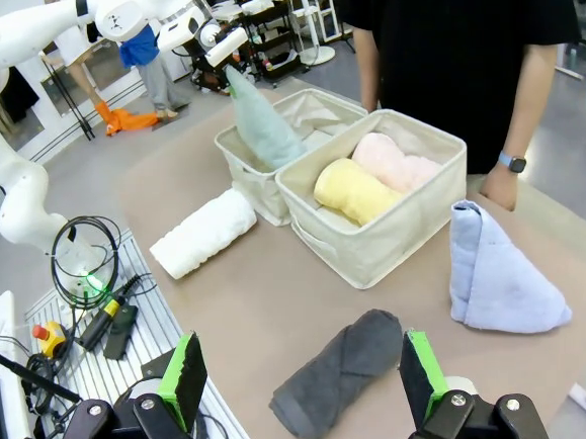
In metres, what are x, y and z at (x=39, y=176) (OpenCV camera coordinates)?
(-0.632, -0.112, 0.764)

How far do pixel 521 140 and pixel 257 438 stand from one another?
70.0cm

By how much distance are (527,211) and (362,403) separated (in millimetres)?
1610

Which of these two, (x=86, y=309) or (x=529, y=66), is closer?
(x=529, y=66)

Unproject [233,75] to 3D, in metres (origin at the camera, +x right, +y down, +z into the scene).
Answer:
(-0.115, -0.275, 0.661)

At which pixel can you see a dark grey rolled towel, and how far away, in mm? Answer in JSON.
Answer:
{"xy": [336, 370], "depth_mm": 440}

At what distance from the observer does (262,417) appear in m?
0.491

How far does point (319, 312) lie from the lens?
587 millimetres

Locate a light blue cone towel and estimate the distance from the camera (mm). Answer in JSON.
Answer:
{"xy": [493, 275], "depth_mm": 429}

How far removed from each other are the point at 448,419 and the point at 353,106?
2.496 ft

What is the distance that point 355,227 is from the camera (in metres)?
0.681

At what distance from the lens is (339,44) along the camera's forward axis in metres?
3.488

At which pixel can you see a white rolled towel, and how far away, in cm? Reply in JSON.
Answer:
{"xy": [202, 234], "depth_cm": 68.7}

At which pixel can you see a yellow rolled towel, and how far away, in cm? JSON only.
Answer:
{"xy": [351, 189], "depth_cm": 63.9}

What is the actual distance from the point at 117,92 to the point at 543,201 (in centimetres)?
431.2

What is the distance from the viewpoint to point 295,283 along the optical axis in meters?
0.638

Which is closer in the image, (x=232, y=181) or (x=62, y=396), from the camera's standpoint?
(x=62, y=396)

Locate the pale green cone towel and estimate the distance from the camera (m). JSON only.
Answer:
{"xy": [260, 123], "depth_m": 0.706}

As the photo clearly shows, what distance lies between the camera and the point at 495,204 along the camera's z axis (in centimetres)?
63.4

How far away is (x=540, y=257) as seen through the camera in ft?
1.750

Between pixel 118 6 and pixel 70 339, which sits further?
pixel 70 339

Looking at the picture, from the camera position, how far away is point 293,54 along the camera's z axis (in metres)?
3.058

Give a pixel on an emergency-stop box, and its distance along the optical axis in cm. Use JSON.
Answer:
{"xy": [48, 338], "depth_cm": 81.2}
